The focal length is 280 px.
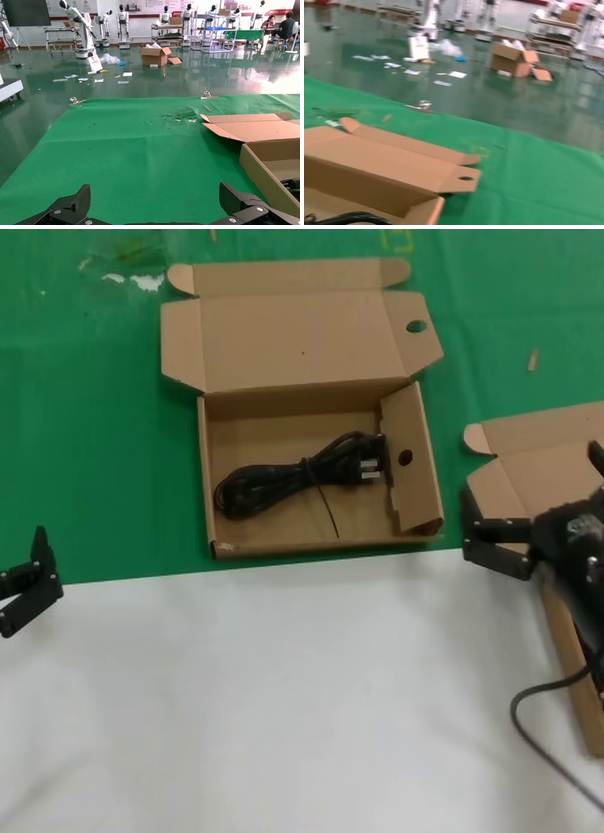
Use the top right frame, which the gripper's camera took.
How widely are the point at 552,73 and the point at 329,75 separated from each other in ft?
10.840

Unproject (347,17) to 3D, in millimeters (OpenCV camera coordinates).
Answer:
(-2203, -1962, 5931)

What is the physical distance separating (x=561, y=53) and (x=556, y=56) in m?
0.107

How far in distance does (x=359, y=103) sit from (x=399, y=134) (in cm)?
17.2

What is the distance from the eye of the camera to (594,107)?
3.548 m

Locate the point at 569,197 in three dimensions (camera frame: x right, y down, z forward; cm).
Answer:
(20.9, 15.4, 49.9)

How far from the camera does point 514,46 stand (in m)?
4.059

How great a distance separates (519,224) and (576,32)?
5605mm

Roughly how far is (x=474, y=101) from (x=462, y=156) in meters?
2.548

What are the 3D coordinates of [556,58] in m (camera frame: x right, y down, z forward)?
(2.012, -1.064, 5.540)

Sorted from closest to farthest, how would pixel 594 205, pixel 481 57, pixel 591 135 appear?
pixel 594 205
pixel 591 135
pixel 481 57

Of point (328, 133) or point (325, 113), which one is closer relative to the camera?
point (328, 133)

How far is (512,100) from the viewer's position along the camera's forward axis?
329.7 centimetres

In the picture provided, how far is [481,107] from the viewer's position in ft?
9.808

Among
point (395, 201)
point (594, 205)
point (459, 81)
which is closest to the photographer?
point (395, 201)

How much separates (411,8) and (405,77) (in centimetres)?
323.5

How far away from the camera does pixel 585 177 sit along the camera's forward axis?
0.569m

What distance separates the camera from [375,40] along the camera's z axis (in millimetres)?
4737

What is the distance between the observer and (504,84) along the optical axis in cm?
376.5

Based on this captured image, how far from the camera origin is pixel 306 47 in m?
3.034

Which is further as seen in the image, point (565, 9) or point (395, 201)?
point (565, 9)

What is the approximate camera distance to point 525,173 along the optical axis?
0.552m
